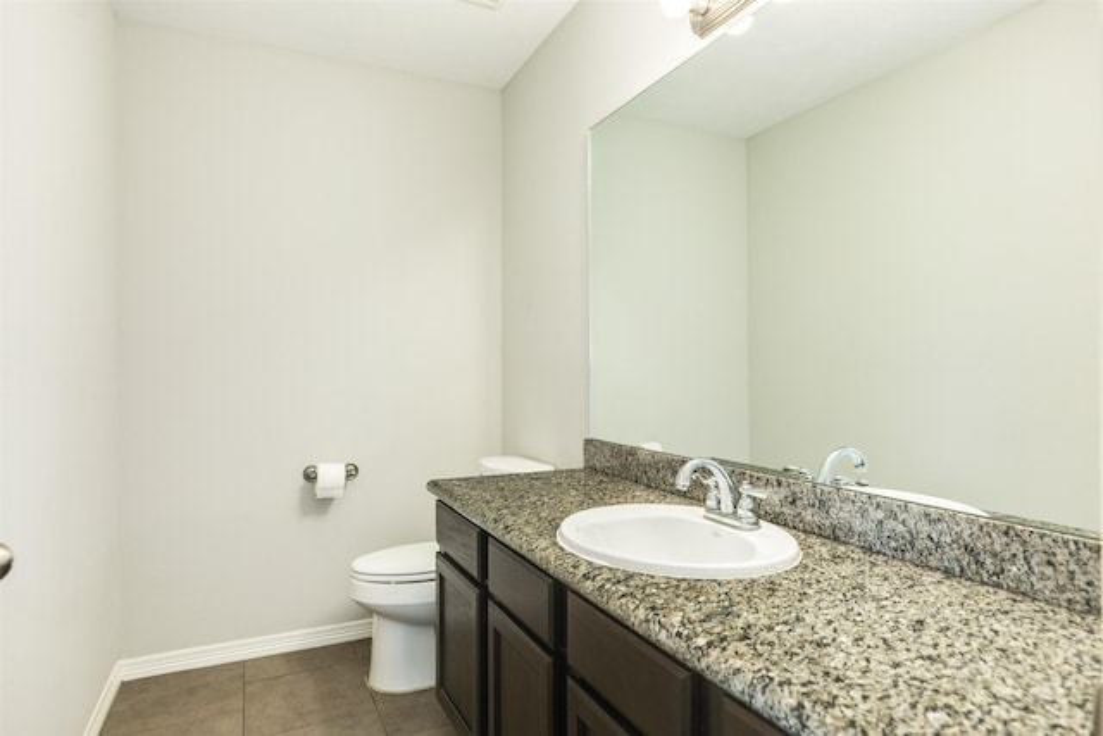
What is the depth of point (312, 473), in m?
2.62
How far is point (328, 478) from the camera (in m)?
2.53
